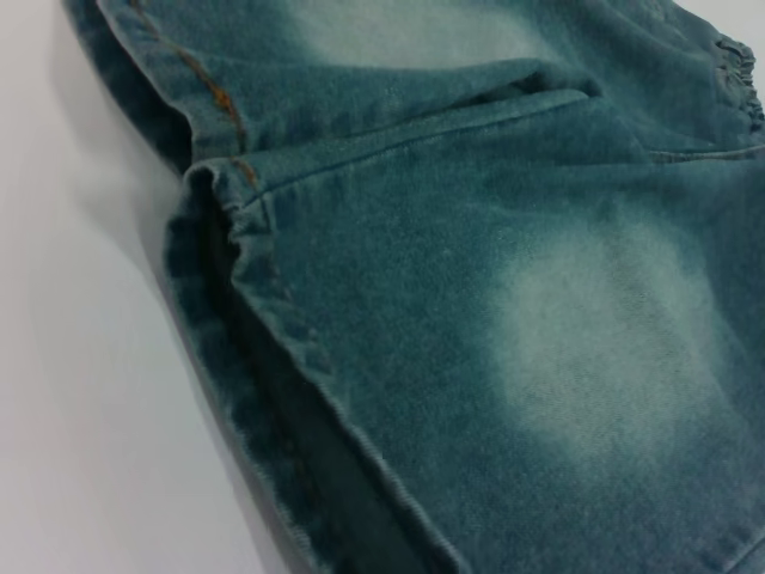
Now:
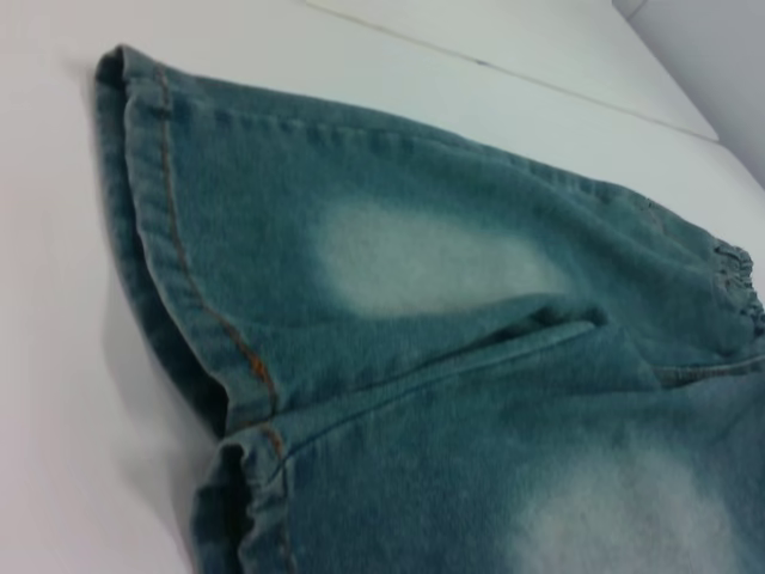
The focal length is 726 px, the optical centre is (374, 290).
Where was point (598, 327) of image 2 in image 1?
[591, 97]
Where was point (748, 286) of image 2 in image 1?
[748, 84]
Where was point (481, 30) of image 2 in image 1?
out of view
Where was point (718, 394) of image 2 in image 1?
[711, 176]
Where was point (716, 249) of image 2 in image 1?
[718, 43]
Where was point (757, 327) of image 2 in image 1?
[754, 123]
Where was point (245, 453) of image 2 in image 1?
[215, 176]
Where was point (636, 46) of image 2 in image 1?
out of view
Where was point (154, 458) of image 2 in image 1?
[116, 195]
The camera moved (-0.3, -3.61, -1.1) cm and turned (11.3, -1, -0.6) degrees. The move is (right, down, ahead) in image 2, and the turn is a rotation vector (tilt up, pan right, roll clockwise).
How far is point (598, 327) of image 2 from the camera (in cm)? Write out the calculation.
Match in image 1: (591, 97)
Lens distortion: small
Without the rotation = (591, 97) rotated by (-11.3, 1, 0.6) degrees = (599, 246)
Disparity in y = 246 - 327 = -81 px
Pixels from centre = 246 - 290 = -44 px
Depth = (focal length · move down - pixels from centre · move ahead) / disparity = (726 · (-3.61) - (-44) · (-1.1)) / (-81) = (-2620.86 - 48.4) / (-81) = -2669.26 / (-81) = 33.0 cm
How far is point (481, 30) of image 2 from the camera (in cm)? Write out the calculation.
Match in image 1: out of view, so can't triangulate
Depth by eye ≈ 63.7 cm
